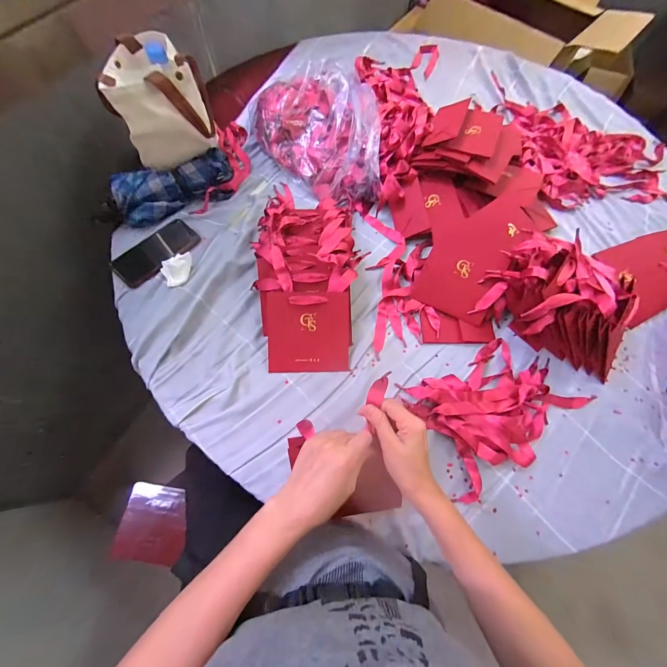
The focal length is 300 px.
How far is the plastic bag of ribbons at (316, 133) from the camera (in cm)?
65.3
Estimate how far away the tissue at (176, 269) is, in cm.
56.2
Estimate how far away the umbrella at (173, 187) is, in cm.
61.4
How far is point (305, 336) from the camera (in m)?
0.510
